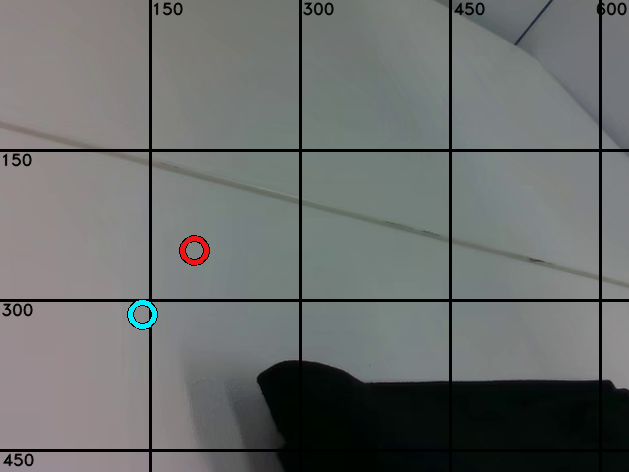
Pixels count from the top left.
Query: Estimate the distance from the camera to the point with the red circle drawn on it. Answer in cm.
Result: 25.9cm, roughly.
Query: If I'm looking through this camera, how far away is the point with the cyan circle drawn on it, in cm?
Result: Roughly 22.0cm from the viewpoint.
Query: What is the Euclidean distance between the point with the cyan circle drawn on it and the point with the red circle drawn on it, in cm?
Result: Roughly 4.6cm.
